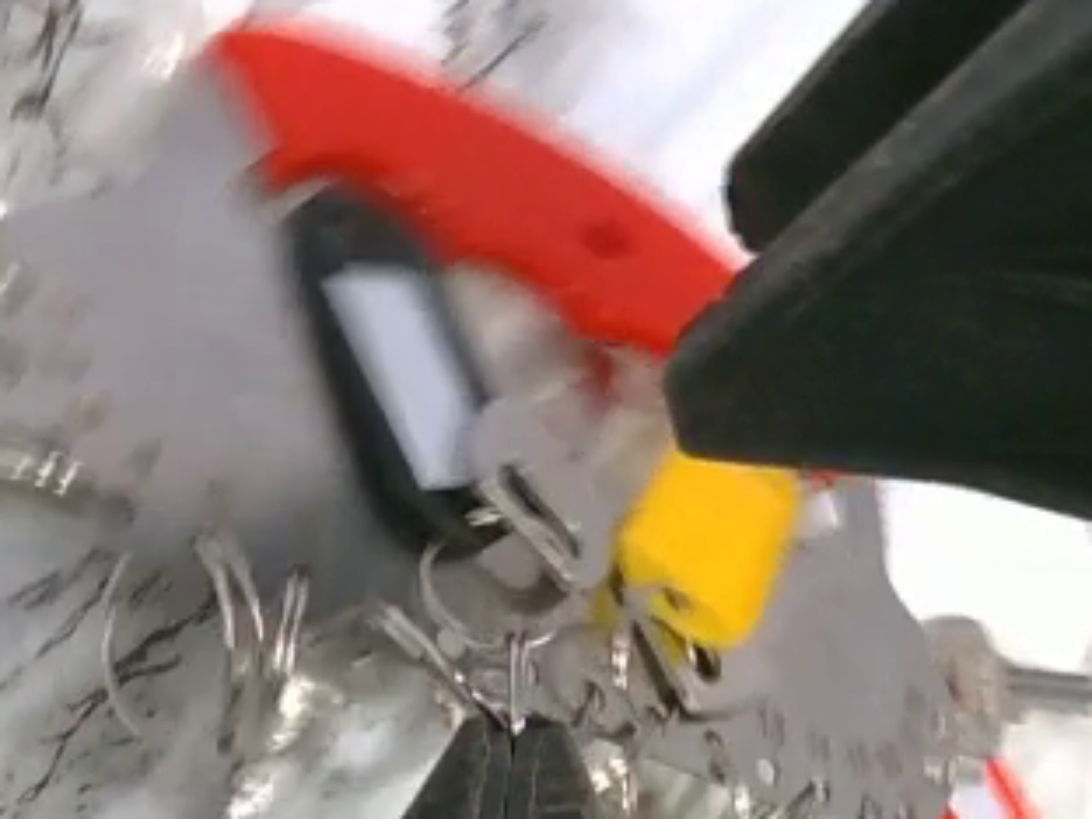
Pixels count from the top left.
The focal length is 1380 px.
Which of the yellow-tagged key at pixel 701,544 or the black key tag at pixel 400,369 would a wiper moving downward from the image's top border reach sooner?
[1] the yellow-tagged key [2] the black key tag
[2] the black key tag
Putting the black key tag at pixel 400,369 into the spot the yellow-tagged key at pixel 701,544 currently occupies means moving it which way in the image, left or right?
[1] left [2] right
[2] right
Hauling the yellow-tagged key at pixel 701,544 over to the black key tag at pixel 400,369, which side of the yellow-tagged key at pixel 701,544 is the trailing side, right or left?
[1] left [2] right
[2] right
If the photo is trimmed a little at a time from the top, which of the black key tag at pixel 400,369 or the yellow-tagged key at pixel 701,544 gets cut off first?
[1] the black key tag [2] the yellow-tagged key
[1] the black key tag
